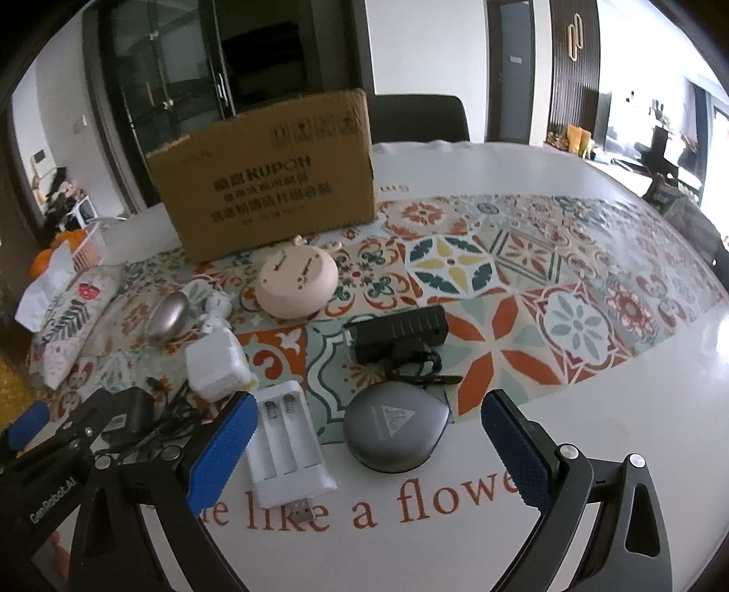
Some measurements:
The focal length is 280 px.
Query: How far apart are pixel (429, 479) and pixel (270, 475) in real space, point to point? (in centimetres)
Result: approx 9.3 cm
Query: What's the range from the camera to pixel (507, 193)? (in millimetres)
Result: Roughly 358 mm.
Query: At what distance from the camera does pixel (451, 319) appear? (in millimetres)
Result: Estimated at 213 mm.
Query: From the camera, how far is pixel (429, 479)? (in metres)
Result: Depth: 0.139 m.
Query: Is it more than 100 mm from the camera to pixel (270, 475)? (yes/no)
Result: yes
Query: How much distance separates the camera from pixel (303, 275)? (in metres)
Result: I'd estimate 0.214 m.
